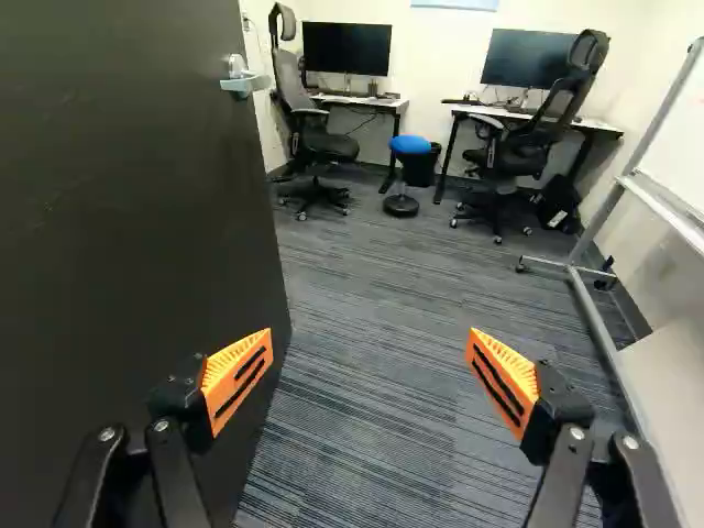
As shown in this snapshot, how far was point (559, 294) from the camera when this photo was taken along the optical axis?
5.254 ft

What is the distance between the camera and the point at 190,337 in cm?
47.2

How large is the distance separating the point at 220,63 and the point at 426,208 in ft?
6.99

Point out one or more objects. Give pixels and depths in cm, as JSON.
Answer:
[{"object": "door", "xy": [122, 231], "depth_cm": 32.9}]

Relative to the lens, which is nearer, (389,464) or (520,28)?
(389,464)

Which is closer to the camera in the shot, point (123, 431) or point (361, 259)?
point (123, 431)

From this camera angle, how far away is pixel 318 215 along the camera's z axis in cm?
223.8

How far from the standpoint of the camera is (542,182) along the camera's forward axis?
259.3 cm

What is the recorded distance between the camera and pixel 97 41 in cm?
27.1

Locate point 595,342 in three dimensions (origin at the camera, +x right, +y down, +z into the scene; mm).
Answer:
(1203, 348, 1325)

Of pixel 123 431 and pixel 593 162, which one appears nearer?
pixel 123 431

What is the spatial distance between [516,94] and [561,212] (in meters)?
1.11

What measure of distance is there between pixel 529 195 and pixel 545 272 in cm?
132.2

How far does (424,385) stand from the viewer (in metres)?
1.12

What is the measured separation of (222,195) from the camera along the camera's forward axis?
552mm

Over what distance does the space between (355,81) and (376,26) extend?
19.82 inches

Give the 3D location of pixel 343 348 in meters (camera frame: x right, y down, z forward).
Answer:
(-0.084, 0.348, 1.246)

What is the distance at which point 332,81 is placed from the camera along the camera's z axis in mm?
2685
